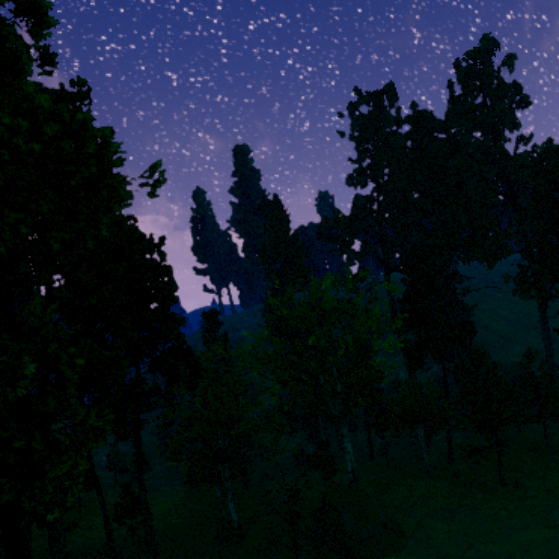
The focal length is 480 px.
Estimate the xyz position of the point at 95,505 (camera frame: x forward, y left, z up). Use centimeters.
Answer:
(6458, 2329, -2958)

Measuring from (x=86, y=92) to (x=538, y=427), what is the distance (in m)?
63.7

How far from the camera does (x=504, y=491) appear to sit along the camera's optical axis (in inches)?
1677

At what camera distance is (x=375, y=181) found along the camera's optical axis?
249ft

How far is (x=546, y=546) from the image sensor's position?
3164 cm

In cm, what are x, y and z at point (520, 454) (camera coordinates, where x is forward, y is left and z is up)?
(4976, -2748, -1989)

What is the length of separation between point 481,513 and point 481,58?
68419 millimetres

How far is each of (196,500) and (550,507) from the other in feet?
131

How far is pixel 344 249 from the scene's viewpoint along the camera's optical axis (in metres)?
73.9

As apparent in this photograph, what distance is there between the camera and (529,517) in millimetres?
37275

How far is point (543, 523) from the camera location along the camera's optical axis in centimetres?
3550

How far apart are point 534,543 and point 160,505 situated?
44.7 m

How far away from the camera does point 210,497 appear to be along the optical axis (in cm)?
5835

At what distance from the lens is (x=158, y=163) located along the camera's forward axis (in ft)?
53.7

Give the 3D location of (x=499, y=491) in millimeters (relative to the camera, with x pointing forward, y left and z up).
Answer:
(42780, -21560, -20814)

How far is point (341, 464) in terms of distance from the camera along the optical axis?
5993 cm
